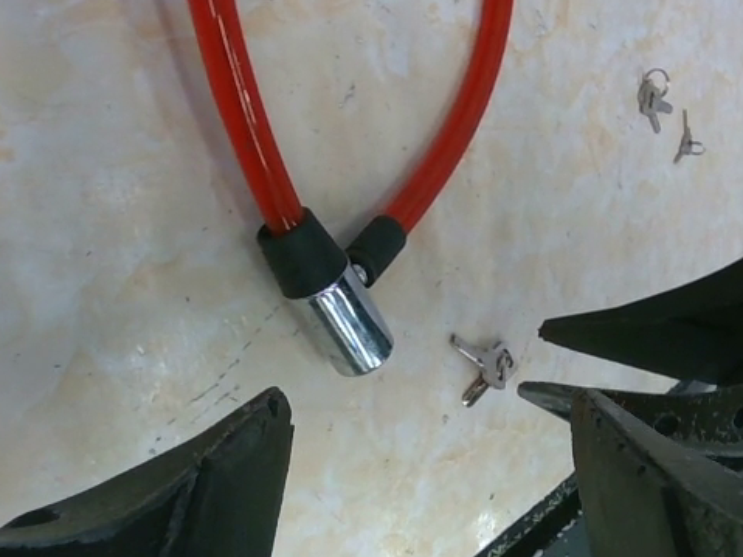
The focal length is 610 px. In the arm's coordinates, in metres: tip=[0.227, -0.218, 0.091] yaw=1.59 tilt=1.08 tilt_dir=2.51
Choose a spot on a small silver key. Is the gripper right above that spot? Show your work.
Small silver key: at (653, 104)
Where the gripper would land: (253, 369)
Gap right in the image ≈ 0.306 m
Gap up in the image ≈ 0.143 m
Image right, in the arm's axes = (cos(yaw), sin(yaw)) = (cos(1.59), sin(1.59)) = (-0.019, 1.000)
Image up, in the arm's axes = (-sin(yaw), cos(yaw)) = (-1.000, -0.019)
Move = gap right × image right + gap up × image up = 0.306 × (-0.019, 1.000) + 0.143 × (-1.000, -0.019) = (-0.149, 0.303) m
New position = tip + move = (0.227, -0.218) + (-0.149, 0.303) = (0.078, 0.085) m
Length of the move = √((-0.149)² + 0.303²) = 0.338 m
Lined up (within 0.02 m)? 0.338 ≥ 0.02, so no
